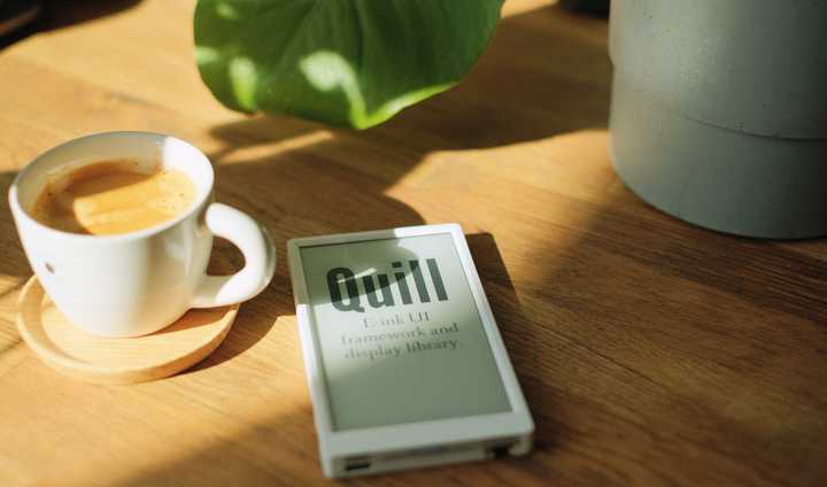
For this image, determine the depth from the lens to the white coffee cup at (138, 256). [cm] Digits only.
49.3
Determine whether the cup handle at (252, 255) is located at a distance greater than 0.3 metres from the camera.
Yes.
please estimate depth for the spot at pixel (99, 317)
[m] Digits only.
0.514
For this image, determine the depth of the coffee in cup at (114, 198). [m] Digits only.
0.531
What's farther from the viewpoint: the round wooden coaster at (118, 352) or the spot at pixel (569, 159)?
spot at pixel (569, 159)
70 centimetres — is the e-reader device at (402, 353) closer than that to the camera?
Yes.
